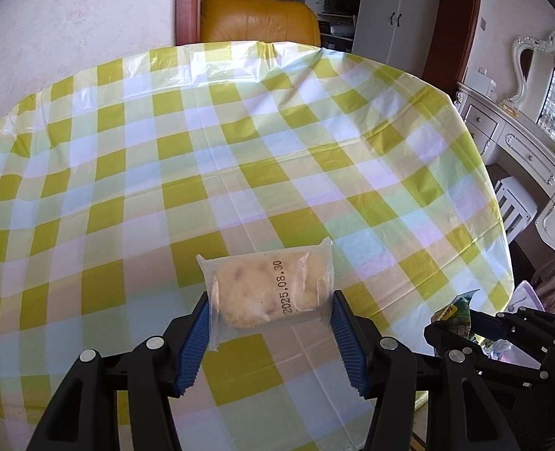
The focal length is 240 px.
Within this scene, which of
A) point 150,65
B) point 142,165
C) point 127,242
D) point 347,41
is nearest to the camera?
point 127,242

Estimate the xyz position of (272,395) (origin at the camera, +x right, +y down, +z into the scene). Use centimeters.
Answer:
(-0.4, 13.1, 15.3)

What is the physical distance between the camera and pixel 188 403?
0.461 ft

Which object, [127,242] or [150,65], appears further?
[150,65]

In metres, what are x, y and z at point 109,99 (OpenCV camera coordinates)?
(-0.318, -0.248, 0.332)

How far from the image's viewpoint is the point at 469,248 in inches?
10.92

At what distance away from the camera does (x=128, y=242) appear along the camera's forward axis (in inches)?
9.29

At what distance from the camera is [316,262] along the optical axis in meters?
0.12

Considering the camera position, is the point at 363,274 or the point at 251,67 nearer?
the point at 363,274

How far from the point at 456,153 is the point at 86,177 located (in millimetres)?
598

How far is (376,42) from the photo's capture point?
4.950 feet

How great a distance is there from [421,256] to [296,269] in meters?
0.22

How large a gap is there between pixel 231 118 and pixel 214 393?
412 millimetres

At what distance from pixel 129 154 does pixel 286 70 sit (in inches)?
14.40

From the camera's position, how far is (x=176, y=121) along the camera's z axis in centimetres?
37.5

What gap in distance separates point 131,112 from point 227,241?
1.086 ft

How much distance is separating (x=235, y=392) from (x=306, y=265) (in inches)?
4.84

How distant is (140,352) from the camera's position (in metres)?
0.06

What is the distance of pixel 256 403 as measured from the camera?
0.15 metres

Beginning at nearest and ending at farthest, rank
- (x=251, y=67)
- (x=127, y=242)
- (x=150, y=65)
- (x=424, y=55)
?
(x=127, y=242) < (x=150, y=65) < (x=251, y=67) < (x=424, y=55)

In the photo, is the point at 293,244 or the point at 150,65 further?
the point at 150,65

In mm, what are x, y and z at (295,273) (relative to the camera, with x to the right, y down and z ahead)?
(9, 24, 117)

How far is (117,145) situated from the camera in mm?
333
